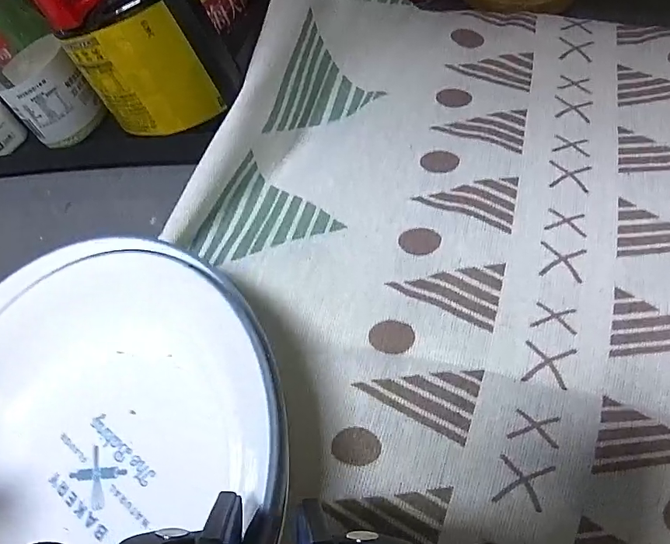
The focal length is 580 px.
- Distance to the point at (363, 221) exceeds distance to the point at (643, 427) by how much (centimeters)?
- approximately 7.6 centimetres
- Let me know the depth of the point at (443, 176). In centimeters, please.
- approximately 25.3 centimetres
- The point at (635, 291): less than 40 centimetres from camera? Reply YES or NO.
- YES
